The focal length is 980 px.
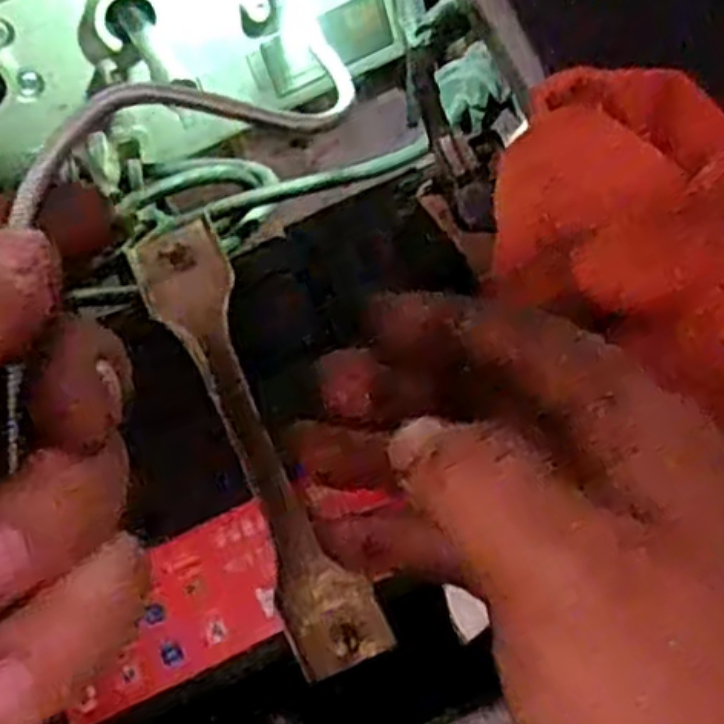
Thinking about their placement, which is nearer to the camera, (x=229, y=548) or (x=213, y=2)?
(x=229, y=548)

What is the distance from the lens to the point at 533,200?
25.4cm

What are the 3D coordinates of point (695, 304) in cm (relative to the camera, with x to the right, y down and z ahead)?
(7.8, -1.3, 22.6)

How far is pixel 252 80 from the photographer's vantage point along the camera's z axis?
1.620ft

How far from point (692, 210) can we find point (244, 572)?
0.17 m

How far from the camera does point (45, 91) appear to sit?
1.504 feet

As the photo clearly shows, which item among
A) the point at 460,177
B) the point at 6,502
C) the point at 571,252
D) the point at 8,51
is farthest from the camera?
the point at 8,51

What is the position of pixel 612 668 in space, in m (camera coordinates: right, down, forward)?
(0.041, 0.050, 0.162)

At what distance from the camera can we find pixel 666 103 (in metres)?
0.26

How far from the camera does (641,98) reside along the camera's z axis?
268 millimetres

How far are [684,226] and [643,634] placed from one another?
0.347 ft

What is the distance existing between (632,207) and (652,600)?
107 millimetres

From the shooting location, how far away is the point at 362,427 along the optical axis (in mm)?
246

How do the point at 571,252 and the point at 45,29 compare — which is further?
the point at 45,29

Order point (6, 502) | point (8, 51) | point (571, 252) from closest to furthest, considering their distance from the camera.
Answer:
point (6, 502)
point (571, 252)
point (8, 51)

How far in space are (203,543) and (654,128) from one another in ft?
0.59

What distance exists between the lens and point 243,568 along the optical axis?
11.90 inches

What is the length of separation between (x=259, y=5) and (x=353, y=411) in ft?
0.93

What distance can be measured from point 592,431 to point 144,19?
332 millimetres

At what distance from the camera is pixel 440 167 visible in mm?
299

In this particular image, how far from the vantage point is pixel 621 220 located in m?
0.24

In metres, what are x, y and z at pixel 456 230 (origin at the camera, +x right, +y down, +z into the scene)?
(0.028, -0.039, 0.289)

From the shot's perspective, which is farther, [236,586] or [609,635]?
[236,586]
